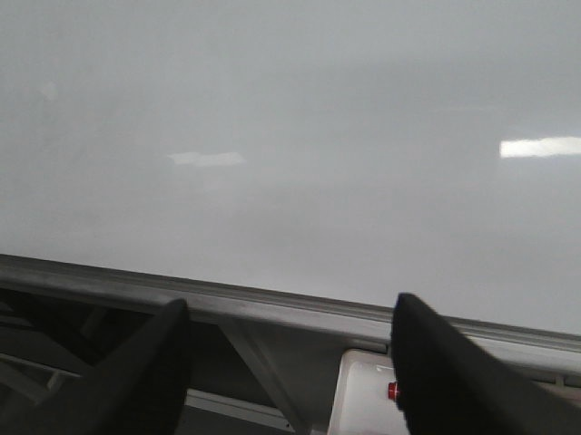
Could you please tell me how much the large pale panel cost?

I'm sorry, but I can't tell its price from a photo.

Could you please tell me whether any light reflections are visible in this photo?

Yes, there are bright patches of reflected light on the pale surface.

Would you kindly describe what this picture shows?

It shows a large, glossy, pale surface with a metallic-looking edge, two dark, blurry gripper fingers at the bottom, and part of a white object with a small red detail between them.

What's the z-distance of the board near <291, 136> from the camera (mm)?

240

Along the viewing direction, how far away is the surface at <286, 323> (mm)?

258

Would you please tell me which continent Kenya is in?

Kenya is in Africa.

